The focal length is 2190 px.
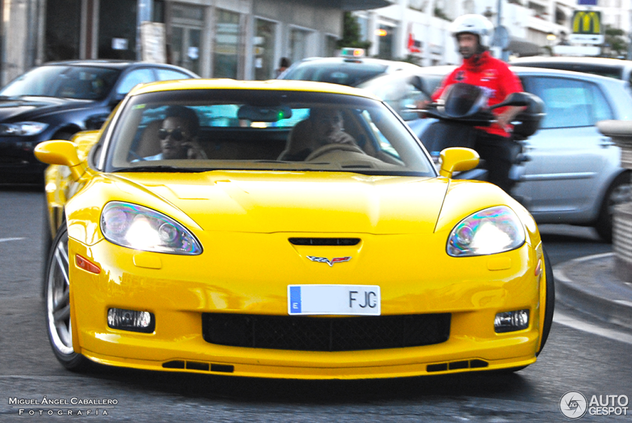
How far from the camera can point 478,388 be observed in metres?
8.14

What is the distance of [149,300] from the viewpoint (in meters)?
7.34

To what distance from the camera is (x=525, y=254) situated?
8.08m

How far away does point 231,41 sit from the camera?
6875cm

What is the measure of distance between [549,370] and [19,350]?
7.15 feet

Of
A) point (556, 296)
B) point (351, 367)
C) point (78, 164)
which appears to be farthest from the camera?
point (556, 296)

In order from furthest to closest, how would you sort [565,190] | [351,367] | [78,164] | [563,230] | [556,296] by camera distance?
[563,230] → [565,190] → [556,296] → [78,164] → [351,367]

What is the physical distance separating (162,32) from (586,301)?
23349 millimetres

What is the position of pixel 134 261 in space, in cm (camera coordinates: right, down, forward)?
(-62, 17, 746)

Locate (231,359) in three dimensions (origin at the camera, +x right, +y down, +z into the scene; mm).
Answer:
(-283, 495, 7301)

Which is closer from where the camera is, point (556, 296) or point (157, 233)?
point (157, 233)

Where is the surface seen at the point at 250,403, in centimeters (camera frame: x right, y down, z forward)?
(-22, 65, 739)

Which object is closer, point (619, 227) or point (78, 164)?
point (78, 164)

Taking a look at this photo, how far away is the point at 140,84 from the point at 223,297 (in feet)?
12.9

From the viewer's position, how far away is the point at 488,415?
725 centimetres

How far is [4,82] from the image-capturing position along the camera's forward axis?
159ft

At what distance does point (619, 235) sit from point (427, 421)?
7.23 metres

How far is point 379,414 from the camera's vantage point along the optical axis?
23.5 ft

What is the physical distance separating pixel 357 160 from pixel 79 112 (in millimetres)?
14028

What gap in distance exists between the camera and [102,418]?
6.89m

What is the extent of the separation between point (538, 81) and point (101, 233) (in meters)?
11.3

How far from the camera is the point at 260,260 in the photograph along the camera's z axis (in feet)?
24.3
